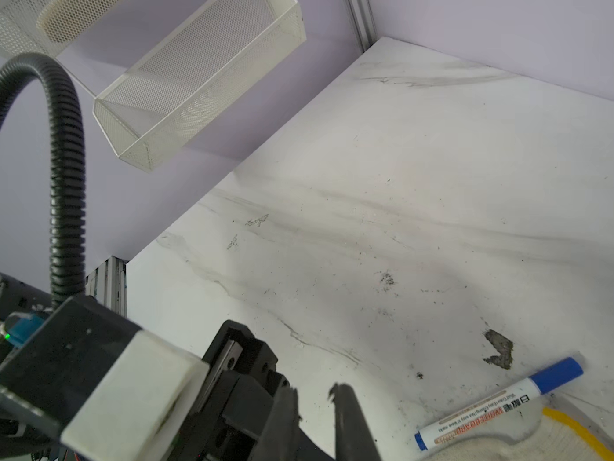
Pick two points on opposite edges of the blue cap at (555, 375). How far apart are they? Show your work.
Real span: about 3.4 cm
Opposite edges: (537, 385), (578, 364)
Span in the image = sqrt((578 - 537)^2 + (385 - 364)^2) = 46 px
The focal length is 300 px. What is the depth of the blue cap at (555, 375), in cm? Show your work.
Depth = focal length * real span / span in the image = 300 * 3.4 / 46 = 22.2 cm
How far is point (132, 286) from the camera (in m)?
0.58
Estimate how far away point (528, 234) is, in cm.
29.8
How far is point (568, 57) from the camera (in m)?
0.34
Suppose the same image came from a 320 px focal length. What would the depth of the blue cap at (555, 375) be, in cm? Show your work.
Depth = focal length * real span / span in the image = 320 * 3.4 / 46 = 23.7 cm
